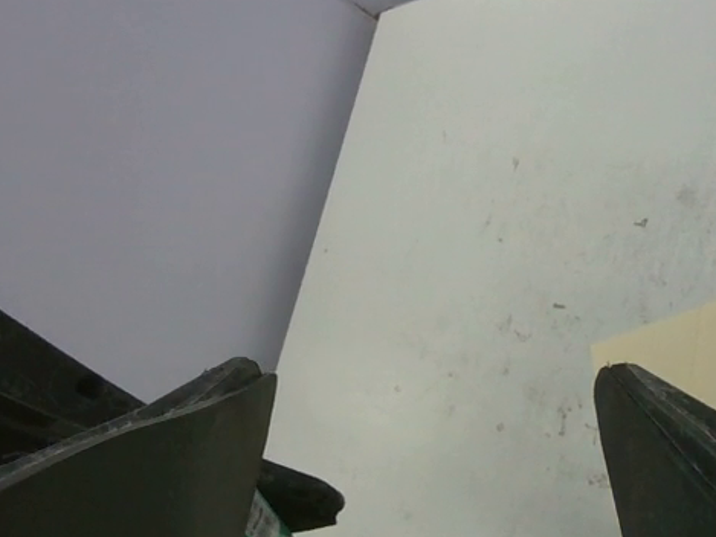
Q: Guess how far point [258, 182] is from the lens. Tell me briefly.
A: 83.8 cm.
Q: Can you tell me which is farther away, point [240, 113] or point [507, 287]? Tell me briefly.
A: It would be point [240, 113].
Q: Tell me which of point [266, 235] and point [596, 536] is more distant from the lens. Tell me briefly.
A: The farther one is point [266, 235].
